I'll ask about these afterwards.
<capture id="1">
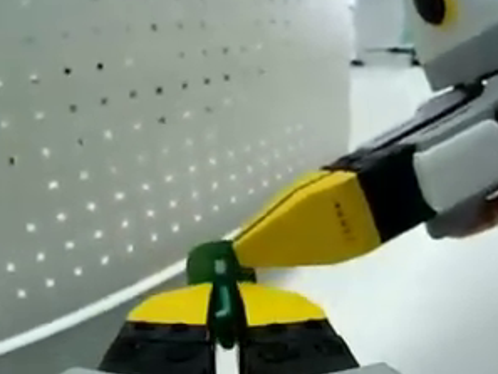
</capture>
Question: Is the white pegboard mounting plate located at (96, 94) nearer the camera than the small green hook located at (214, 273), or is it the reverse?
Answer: Comparing the white pegboard mounting plate located at (96, 94) with the small green hook located at (214, 273), the nearer to the camera is the small green hook.

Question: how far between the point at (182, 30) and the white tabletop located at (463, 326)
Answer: The point at (182, 30) and the white tabletop located at (463, 326) are 0.343 metres apart.

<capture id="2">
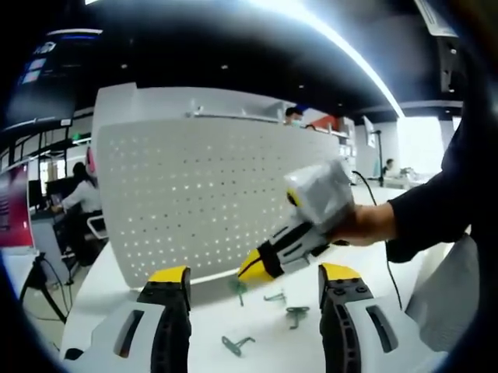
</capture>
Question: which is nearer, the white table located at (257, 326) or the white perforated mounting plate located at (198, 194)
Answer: When the white table located at (257, 326) and the white perforated mounting plate located at (198, 194) are compared by distance to the camera, the closer is the white table.

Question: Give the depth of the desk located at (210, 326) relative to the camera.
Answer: The range from the camera to the desk located at (210, 326) is 0.210 metres.

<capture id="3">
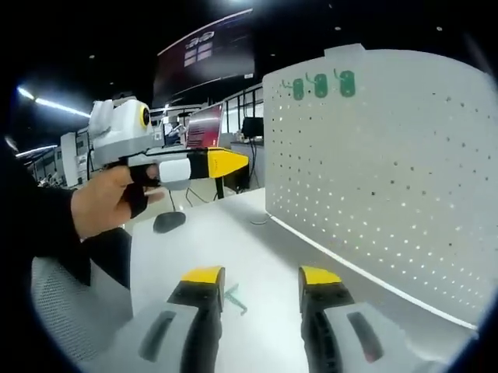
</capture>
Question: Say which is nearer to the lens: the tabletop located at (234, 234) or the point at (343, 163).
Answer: Between the tabletop located at (234, 234) and the point at (343, 163), the one more in the foreground is the point at (343, 163).

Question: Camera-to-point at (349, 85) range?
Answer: From the look of it, the point at (349, 85) is 0.180 metres from the camera.

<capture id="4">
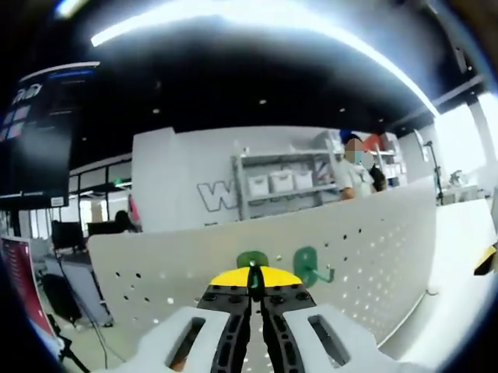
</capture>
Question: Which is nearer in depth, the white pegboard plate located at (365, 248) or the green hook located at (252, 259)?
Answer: Of the two, the white pegboard plate located at (365, 248) and the green hook located at (252, 259), the one nearest the camera is the green hook.

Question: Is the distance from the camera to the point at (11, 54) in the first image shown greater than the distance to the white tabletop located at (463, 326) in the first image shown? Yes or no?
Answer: no

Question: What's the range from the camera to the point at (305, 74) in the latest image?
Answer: In camera coordinates, the point at (305, 74) in the latest image has a depth of 1.801 metres.

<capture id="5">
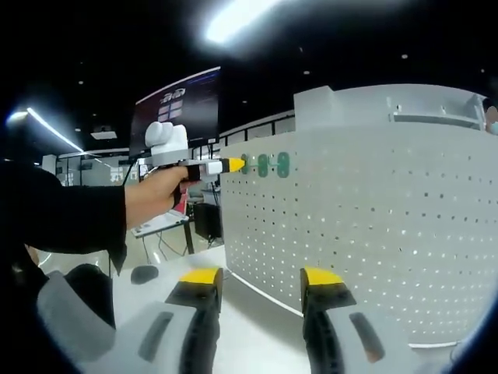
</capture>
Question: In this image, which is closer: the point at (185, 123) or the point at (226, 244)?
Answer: Of the point at (185, 123) and the point at (226, 244), the one in front from the camera's view is the point at (226, 244).

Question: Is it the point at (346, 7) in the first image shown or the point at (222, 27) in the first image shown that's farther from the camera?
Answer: Between the point at (346, 7) in the first image shown and the point at (222, 27) in the first image shown, the object deeper in the scene is the point at (346, 7) in the first image shown.

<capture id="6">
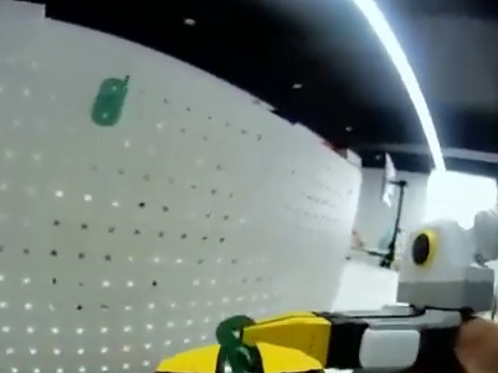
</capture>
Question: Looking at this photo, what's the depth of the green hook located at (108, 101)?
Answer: From the look of it, the green hook located at (108, 101) is 0.197 metres from the camera.

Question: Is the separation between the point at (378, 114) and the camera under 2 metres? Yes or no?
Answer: no

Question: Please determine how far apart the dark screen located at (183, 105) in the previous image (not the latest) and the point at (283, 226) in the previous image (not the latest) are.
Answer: The distance separating the dark screen located at (183, 105) in the previous image (not the latest) and the point at (283, 226) in the previous image (not the latest) is roughly 0.645 metres.

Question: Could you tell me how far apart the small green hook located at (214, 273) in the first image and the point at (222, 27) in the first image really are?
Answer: The direct distance between the small green hook located at (214, 273) in the first image and the point at (222, 27) in the first image works out to 0.254 metres.

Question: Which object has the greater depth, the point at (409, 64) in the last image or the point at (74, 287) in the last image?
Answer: Depth comparison of the point at (409, 64) in the last image and the point at (74, 287) in the last image: the farther is the point at (409, 64) in the last image.

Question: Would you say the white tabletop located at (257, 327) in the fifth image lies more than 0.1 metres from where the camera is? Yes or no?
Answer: yes

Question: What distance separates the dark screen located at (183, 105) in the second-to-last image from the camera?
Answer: The distance from the camera to the dark screen located at (183, 105) in the second-to-last image is 0.591 metres.

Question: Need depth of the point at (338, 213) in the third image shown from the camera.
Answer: The range from the camera to the point at (338, 213) in the third image shown is 0.261 metres.

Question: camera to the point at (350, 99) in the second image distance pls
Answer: The camera sees the point at (350, 99) in the second image at a depth of 3.161 metres.

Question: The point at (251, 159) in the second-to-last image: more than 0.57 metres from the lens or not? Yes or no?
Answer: no

